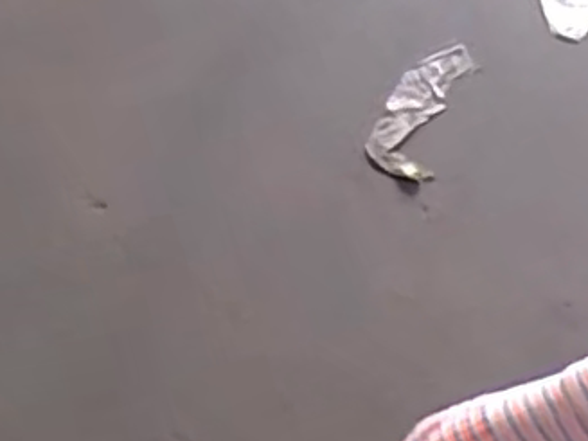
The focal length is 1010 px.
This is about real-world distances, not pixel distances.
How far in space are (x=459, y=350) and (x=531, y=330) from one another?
14.5 centimetres

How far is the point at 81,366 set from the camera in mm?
1673

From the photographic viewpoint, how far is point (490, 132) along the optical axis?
183.7 cm

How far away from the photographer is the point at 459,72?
185.4 centimetres

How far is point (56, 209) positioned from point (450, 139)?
68.3 cm

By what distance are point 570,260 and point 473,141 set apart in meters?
0.321

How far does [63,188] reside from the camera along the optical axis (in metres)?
1.635

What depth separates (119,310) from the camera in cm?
167.8

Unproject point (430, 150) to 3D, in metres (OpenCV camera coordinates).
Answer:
(0.234, -0.122, 1.791)

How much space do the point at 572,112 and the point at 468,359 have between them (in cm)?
49.2

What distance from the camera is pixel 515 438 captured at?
48.0 centimetres

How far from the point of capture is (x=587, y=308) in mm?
2005

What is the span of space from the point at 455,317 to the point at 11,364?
81.6cm

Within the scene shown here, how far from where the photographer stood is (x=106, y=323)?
1.672 metres

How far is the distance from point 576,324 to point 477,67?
536mm

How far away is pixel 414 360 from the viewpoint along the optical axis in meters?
1.908

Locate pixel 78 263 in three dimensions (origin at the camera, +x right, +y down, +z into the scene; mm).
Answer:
(-348, 70, 1603)

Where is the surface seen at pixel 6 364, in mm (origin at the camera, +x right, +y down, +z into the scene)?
(-466, 234, 1601)

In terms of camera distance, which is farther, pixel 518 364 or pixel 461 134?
pixel 518 364
